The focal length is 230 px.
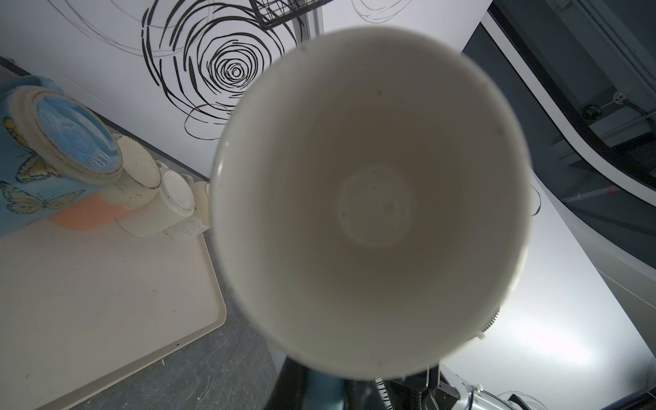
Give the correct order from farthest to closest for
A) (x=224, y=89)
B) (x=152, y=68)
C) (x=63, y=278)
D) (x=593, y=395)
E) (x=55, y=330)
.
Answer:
(x=593, y=395), (x=224, y=89), (x=152, y=68), (x=63, y=278), (x=55, y=330)

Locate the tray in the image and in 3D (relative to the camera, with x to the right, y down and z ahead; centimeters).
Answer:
(89, 301), at (-26.7, 9.8, 25.9)

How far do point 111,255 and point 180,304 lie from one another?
0.128m

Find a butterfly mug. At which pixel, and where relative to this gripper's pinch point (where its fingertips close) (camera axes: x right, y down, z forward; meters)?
(71,131), offset (-0.214, -0.113, 0.099)

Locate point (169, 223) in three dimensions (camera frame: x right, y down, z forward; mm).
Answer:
(-249, 21, 367)

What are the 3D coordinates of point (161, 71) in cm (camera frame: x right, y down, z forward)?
(-29.9, -23.3, 41.6)

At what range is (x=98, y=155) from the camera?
0.210 metres

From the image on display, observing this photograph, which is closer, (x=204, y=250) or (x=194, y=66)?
(x=194, y=66)

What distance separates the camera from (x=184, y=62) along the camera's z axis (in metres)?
0.422

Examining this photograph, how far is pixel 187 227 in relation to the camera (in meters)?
0.428

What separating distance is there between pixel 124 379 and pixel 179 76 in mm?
458

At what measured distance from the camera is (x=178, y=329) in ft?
1.174

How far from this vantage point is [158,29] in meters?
0.362

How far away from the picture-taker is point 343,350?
0.200 feet

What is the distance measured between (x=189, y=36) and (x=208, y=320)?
0.475 metres

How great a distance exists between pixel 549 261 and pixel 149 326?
3.144ft

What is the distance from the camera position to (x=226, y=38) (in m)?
0.420

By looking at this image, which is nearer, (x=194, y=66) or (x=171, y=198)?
(x=171, y=198)

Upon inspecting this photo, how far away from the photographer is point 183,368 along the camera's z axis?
1.117 feet
